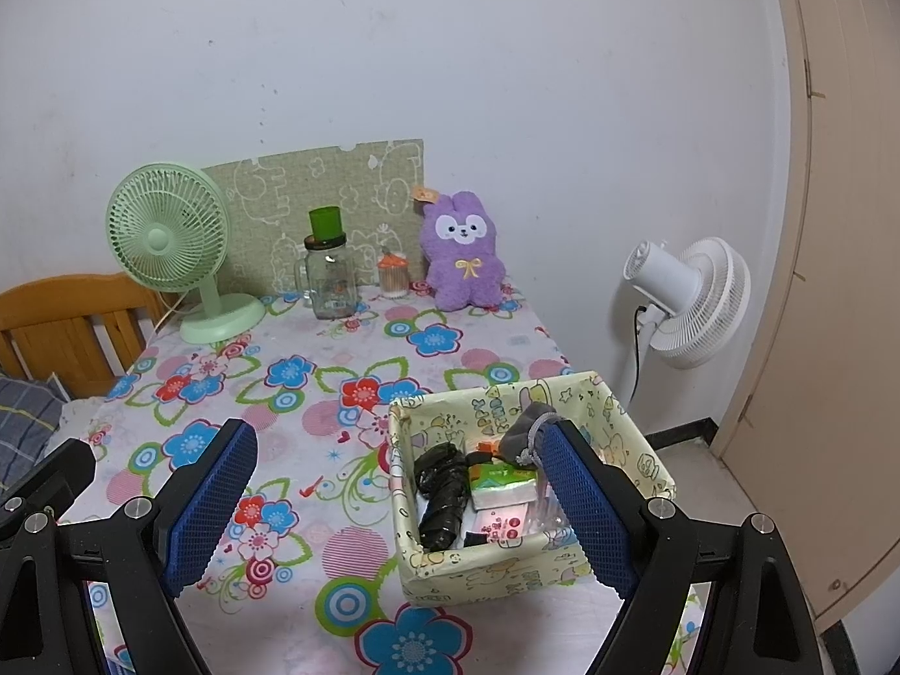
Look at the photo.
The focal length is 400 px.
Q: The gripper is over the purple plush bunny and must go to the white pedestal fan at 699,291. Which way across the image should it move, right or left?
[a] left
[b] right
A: [b] right
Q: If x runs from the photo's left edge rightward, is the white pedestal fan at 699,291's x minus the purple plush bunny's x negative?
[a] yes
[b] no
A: [b] no
